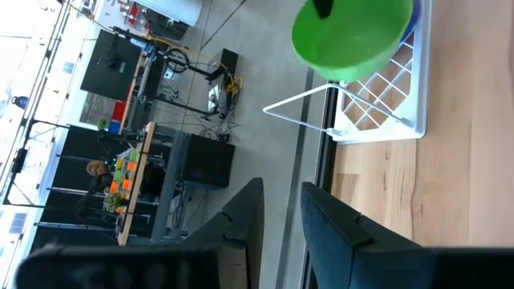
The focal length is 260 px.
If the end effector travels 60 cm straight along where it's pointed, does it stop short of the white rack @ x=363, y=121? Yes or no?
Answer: No
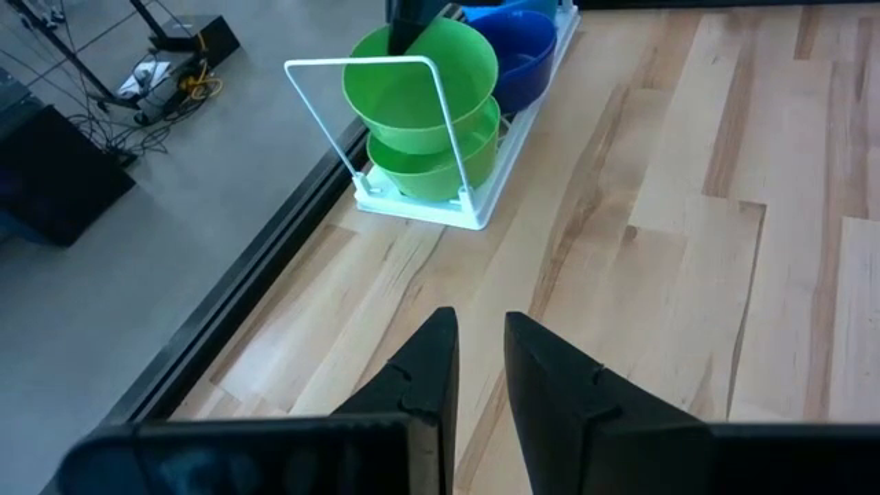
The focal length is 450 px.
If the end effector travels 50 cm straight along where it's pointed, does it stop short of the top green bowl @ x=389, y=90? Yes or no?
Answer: No
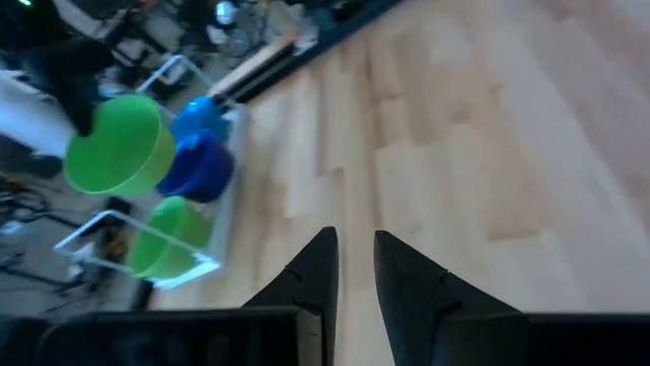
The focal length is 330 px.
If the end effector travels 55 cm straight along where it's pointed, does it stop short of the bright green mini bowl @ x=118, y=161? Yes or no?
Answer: No
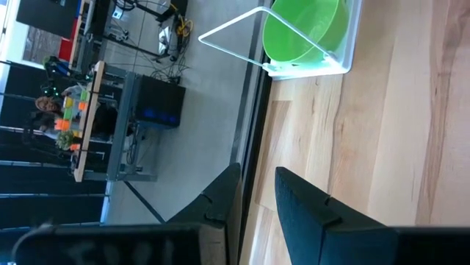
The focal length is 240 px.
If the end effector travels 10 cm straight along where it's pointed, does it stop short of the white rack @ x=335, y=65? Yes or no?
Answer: Yes
